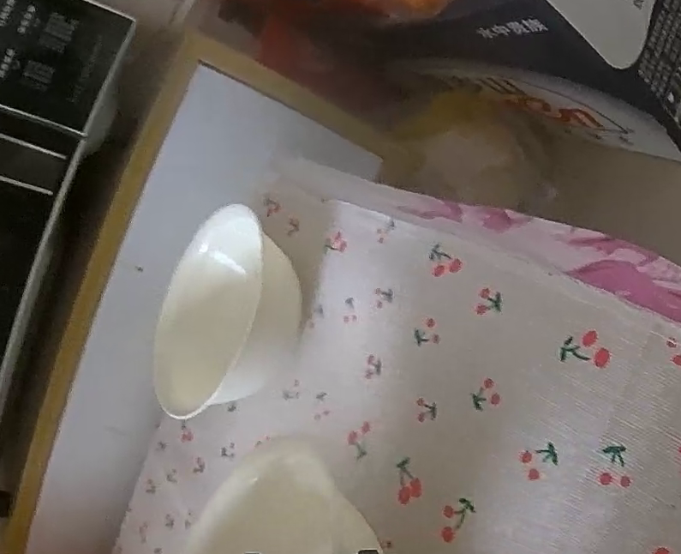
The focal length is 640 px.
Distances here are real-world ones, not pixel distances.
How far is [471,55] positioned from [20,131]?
371 mm

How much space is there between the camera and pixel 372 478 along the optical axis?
0.251 m

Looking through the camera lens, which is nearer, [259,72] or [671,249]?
[259,72]

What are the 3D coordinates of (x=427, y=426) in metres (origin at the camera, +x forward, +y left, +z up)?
(0.236, -0.033, -0.056)

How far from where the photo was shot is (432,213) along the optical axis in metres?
0.288

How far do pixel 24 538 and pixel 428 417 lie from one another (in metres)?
0.361

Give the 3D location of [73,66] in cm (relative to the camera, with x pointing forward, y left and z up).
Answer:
(33.2, 14.8, 12.7)

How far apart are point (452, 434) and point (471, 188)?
41.4cm

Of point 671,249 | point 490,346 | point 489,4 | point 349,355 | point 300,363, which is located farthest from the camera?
point 671,249

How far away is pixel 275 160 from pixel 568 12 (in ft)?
0.760

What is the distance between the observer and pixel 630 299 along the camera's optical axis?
186 millimetres

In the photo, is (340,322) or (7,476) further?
(7,476)

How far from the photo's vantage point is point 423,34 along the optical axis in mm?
533

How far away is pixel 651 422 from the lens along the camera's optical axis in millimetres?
165

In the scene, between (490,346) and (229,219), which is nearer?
(490,346)

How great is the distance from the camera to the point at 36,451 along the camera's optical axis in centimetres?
41.5

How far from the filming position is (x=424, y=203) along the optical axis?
0.992 ft

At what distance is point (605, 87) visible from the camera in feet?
1.563

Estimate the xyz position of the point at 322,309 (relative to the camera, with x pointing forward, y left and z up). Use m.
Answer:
(0.319, 0.009, -0.016)

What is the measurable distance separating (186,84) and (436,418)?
295 millimetres

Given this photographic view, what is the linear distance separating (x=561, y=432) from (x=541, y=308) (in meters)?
0.044

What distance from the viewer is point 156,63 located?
1.388 ft

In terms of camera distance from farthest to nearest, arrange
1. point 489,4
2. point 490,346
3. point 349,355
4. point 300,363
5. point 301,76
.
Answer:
1. point 301,76
2. point 489,4
3. point 300,363
4. point 349,355
5. point 490,346
